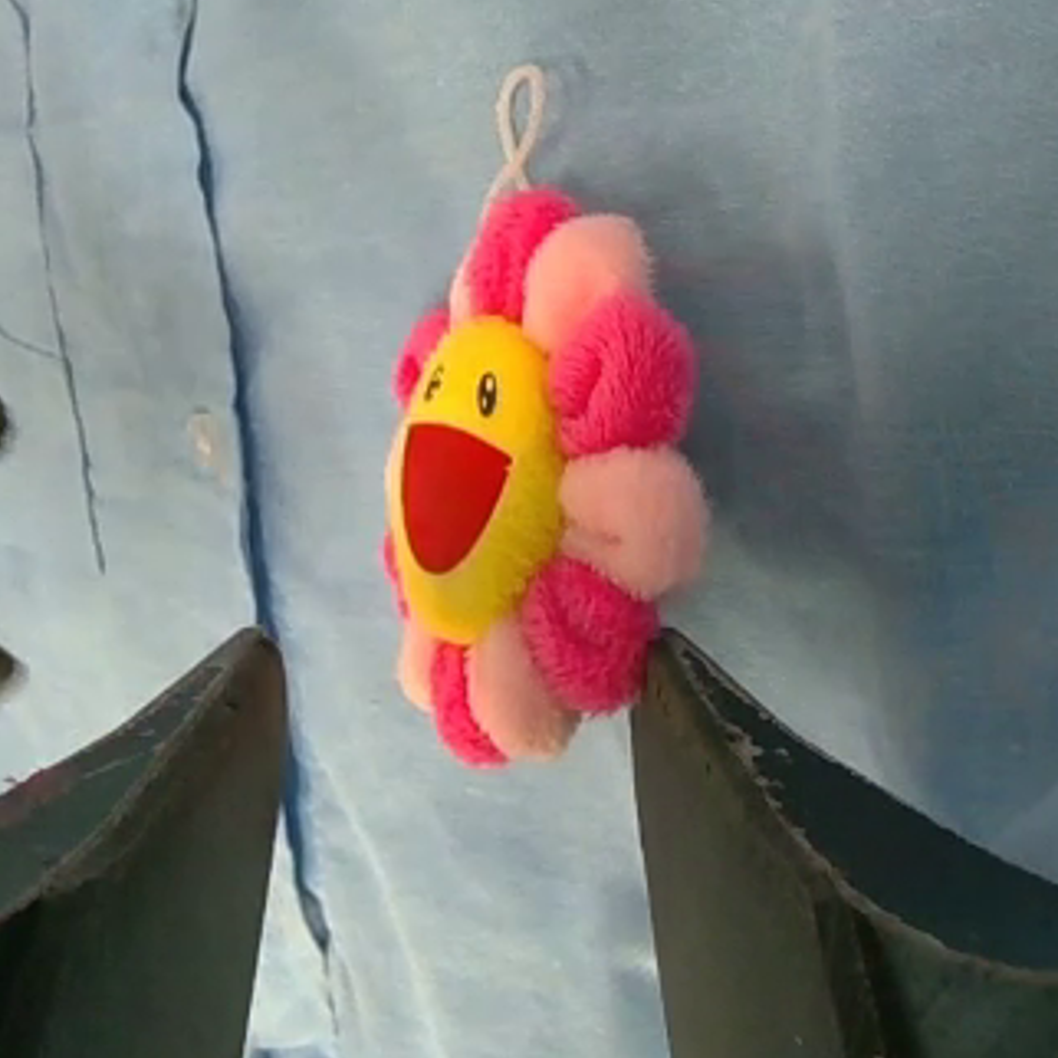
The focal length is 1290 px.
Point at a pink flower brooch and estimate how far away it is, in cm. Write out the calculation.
Position in the image: (543, 497)
Edge pixels: (545, 188), (545, 757)
Span in the image = 757 − 188 = 569 px
Physical span ≈ 6.7 cm
Distance from the camera = focal length × physical span ÷ span in the image = 1290 × 6.7 ÷ 569 = 15.2 cm
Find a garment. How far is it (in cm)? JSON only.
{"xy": [1039, 54], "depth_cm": 11.7}
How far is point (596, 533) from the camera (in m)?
0.138
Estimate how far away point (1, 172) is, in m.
0.256
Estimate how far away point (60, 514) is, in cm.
27.3
